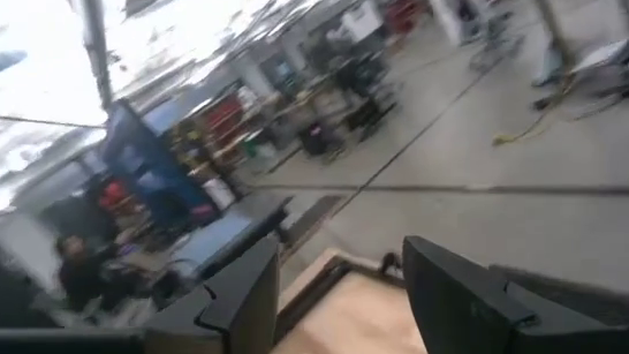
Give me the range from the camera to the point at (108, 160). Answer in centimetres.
About 133.0 centimetres from the camera.

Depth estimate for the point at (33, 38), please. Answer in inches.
Somewhere near 121.6 inches.

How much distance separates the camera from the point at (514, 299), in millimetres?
It's about 67 millimetres away.

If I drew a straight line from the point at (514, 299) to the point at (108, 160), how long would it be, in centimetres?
Around 148.5 centimetres.

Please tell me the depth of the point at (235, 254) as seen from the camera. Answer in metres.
It's about 1.221 metres away.

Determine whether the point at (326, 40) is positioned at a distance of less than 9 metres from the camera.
yes

